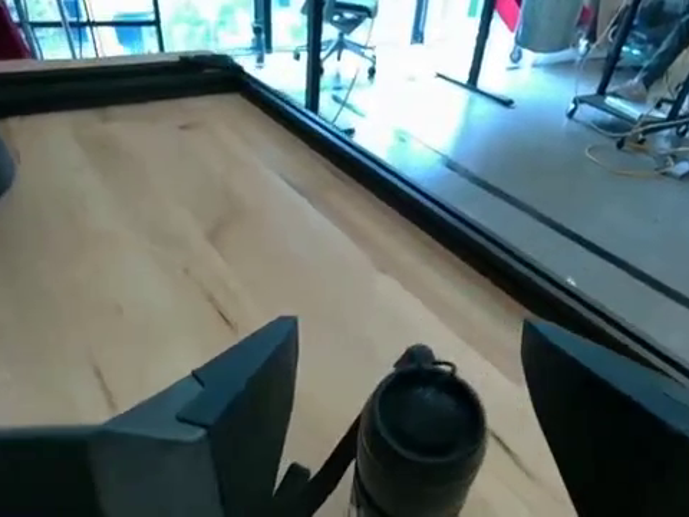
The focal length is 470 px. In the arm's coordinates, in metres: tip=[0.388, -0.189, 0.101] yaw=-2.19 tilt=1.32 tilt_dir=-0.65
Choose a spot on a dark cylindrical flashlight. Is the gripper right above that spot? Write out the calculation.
Dark cylindrical flashlight: at (418, 430)
Spot straight below the gripper: (416, 354)
Gap right in the image ≈ 0.000 m
Gap up in the image ≈ -0.019 m
Image right, in the arm's axes = (cos(yaw), sin(yaw)) = (cos(-2.19), sin(-2.19)) = (-0.580, -0.814)
Image up, in the arm's axes = (-sin(yaw), cos(yaw)) = (0.814, -0.580)
Move = gap right × image right + gap up × image up = 0.000 × (-0.580, -0.814) + (-0.019) × (0.814, -0.580) = (-0.015, 0.011) m
New position = tip + move = (0.388, -0.189) + (-0.015, 0.011) = (0.373, -0.178) m
Distance to move = √((-0.015)² + 0.011²) = 0.019 m
Lined up (within 0.02 m)? 0.019 < 0.02, so yes
